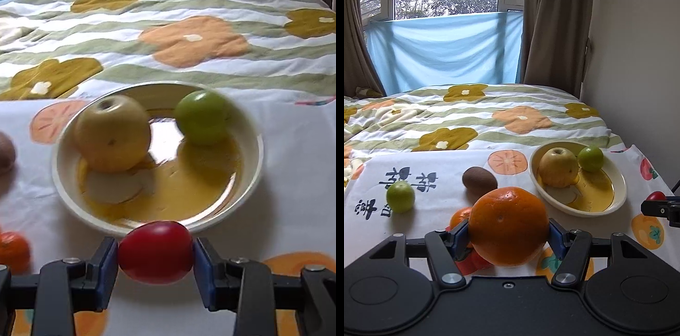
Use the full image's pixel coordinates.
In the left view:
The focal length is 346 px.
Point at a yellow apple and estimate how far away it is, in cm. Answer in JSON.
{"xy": [112, 132], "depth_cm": 29.8}
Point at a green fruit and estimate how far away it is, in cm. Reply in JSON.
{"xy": [202, 117], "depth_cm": 31.9}
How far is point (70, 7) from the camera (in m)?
1.133
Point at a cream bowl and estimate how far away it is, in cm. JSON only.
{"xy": [250, 176], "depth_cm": 28.9}
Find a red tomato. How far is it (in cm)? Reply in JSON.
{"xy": [156, 252], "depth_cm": 12.7}
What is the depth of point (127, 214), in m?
0.301
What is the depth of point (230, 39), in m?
0.851
